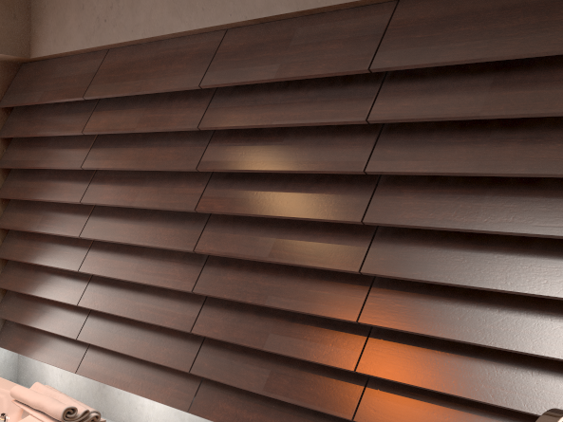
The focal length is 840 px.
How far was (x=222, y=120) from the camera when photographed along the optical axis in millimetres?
3762

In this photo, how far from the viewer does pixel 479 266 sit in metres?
2.87

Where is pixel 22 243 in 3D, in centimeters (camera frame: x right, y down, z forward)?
(-160, 20, 512)

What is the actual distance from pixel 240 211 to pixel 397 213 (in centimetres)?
82

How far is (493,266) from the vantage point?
2.84 m

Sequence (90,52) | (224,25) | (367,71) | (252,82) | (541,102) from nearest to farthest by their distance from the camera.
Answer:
(541,102) < (367,71) < (252,82) < (224,25) < (90,52)

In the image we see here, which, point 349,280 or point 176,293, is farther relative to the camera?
point 176,293

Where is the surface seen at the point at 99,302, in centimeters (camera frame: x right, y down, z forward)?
(-98, 49, 445)

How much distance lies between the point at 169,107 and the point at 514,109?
1.88 meters

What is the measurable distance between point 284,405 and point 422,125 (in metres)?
1.32

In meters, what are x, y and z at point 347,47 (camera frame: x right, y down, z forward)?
(0.25, -0.64, 3.32)

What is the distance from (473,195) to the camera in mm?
2927

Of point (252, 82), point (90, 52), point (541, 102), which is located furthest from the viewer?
point (90, 52)

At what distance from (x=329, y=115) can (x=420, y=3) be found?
531 mm

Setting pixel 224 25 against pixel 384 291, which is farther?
pixel 224 25

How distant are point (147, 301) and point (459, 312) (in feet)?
5.94

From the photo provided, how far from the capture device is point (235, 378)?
3685mm

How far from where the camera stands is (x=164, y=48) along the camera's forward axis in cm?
425

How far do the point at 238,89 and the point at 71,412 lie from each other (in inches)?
70.3

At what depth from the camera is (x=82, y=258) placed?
4.61 metres

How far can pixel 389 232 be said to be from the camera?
126 inches

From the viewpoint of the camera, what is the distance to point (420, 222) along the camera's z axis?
301 cm
